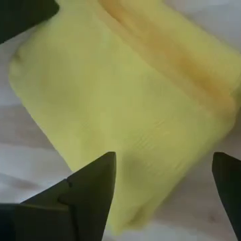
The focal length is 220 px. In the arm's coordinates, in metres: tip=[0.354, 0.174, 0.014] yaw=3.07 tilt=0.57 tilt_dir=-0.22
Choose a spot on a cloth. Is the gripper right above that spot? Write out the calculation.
Cloth: at (130, 108)
Where the gripper would land: (178, 147)
Offset right in the image ≈ -0.033 m
Offset up in the image ≈ 0.019 m
Image right, in the arm's axes = (cos(yaw), sin(yaw)) = (cos(3.07), sin(3.07)) = (-0.997, 0.072)
Image up, in the arm's axes = (-sin(yaw), cos(yaw)) = (-0.072, -0.997)
Move = offset right * image right + offset up * image up = -0.033 * (-0.997, 0.072) + 0.019 * (-0.072, -0.997) = (0.032, -0.021) m
New position = tip + move = (0.354, 0.174) + (0.032, -0.021) = (0.386, 0.153) m
Length of the move = sqrt(0.032^2 + (-0.021)^2) = 0.038 m
Lined up (within 0.02 m)? 0.038 >= 0.02, so no
